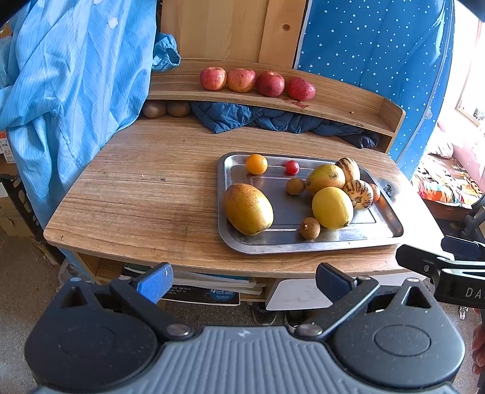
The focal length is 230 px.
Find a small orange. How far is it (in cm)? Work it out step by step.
Location: (256, 163)
Edges: (245, 164), (267, 164)
Span in the image = 267 - 245 = 22 px
Actual span ≈ 3.6 cm
Depth = focal length · actual span / span in the image = 230 · 3.6 / 22 = 37.6 cm
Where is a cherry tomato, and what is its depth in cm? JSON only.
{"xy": [292, 167], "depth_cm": 38.4}
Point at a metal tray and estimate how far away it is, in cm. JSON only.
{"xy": [376, 226], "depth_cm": 32.8}
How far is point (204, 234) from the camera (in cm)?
27.8
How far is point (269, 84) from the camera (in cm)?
45.8
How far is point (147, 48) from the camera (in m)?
0.376
